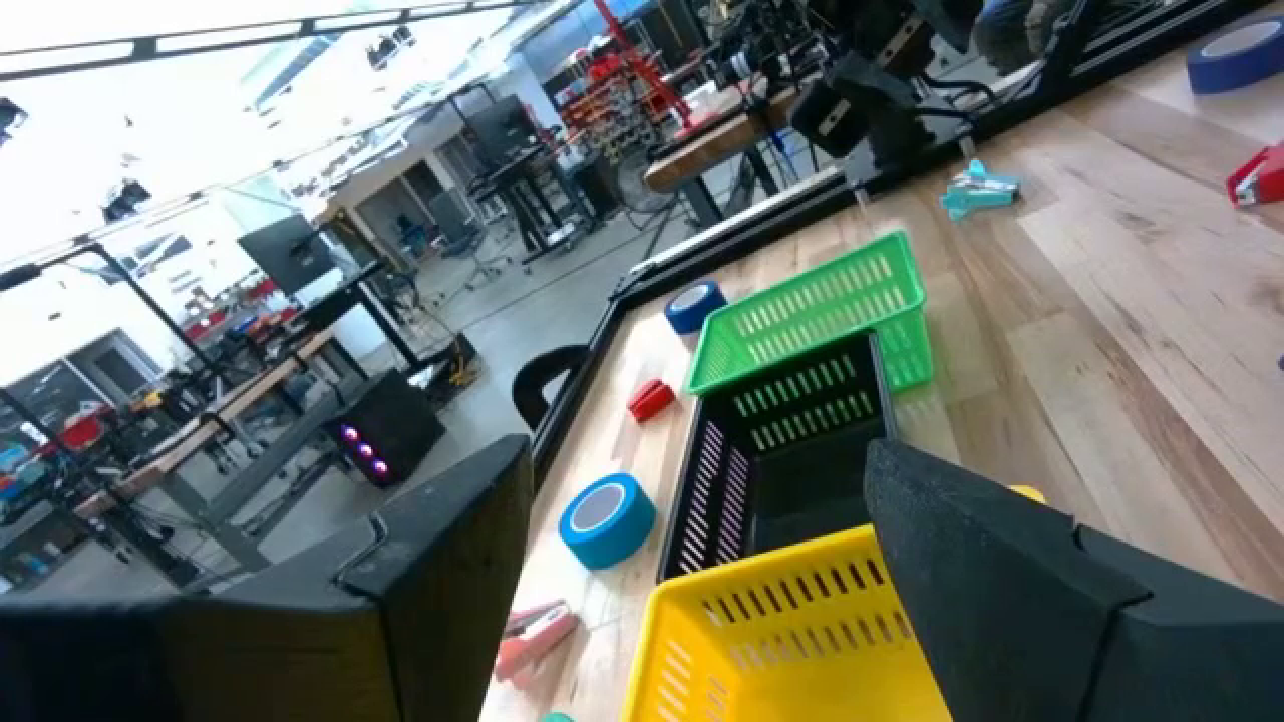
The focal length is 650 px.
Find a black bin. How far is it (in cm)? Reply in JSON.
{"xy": [787, 428], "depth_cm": 40.1}
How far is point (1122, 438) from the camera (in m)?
0.282
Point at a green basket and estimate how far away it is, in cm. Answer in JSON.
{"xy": [857, 293], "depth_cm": 46.0}
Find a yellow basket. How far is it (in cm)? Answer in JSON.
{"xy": [777, 634], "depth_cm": 27.0}
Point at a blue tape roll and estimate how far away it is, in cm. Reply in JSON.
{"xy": [608, 518], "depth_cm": 40.9}
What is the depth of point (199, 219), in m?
3.774
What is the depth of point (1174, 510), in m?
0.243
